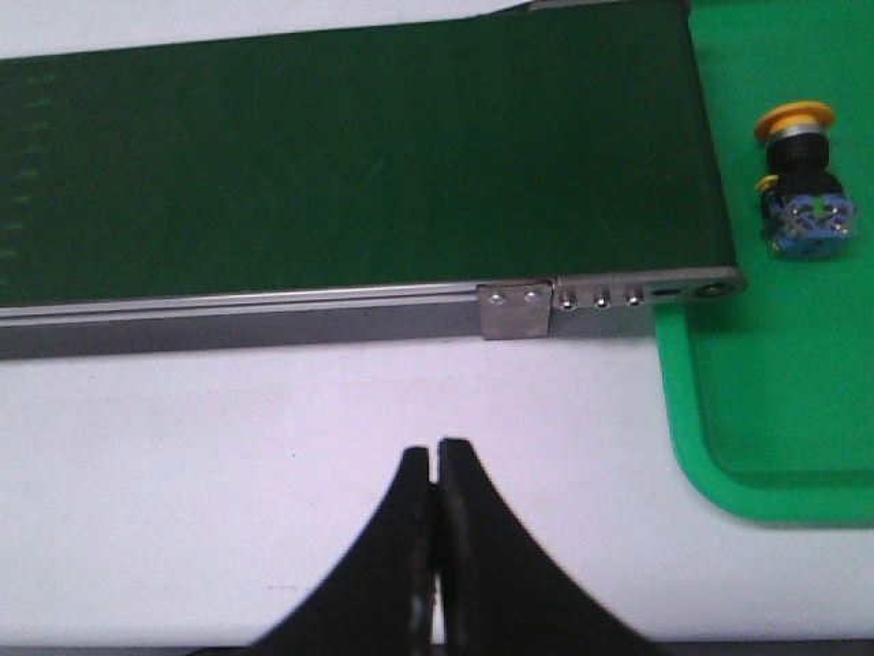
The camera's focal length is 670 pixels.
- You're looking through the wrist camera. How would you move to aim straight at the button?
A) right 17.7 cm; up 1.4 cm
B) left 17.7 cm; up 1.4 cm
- A) right 17.7 cm; up 1.4 cm
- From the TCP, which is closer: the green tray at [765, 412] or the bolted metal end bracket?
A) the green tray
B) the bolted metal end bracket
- B) the bolted metal end bracket
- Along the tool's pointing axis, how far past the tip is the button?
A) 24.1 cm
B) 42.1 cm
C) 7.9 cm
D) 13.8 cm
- A) 24.1 cm
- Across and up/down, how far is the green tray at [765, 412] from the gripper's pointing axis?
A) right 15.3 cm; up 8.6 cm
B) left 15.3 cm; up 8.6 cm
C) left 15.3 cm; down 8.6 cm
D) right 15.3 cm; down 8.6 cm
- D) right 15.3 cm; down 8.6 cm
